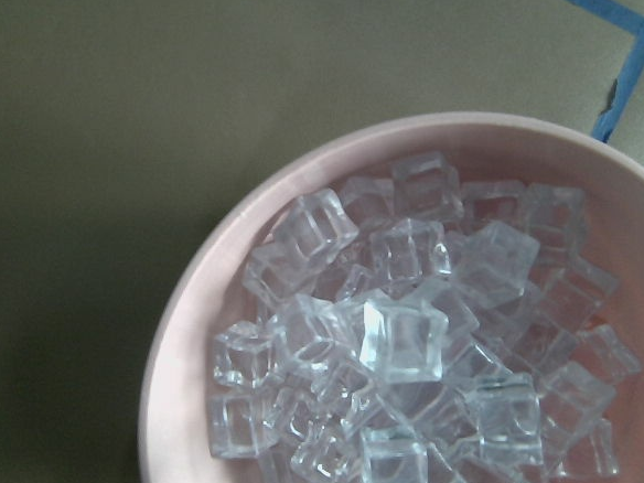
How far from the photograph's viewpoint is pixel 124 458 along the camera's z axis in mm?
255

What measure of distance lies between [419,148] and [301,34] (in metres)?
0.11

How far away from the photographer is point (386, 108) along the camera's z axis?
0.825ft

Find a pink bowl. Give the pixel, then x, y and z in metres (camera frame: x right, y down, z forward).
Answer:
(195, 310), at (-0.044, 0.024, 0.175)

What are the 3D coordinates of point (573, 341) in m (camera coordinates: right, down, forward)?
(0.103, 0.041, 0.210)

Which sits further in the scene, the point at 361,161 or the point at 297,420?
the point at 297,420

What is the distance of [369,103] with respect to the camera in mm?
251

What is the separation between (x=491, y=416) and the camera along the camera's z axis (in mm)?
176

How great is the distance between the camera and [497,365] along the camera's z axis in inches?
7.64

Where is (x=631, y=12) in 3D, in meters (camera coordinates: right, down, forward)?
(0.154, -0.114, 0.256)

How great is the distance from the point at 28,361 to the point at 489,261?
0.22 meters

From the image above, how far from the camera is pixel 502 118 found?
0.15 meters

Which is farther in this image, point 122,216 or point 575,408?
point 122,216

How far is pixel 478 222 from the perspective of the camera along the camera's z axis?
0.20m

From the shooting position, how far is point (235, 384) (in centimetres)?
20.5

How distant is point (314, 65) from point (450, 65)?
0.07 m

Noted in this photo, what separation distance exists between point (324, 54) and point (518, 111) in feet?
0.33
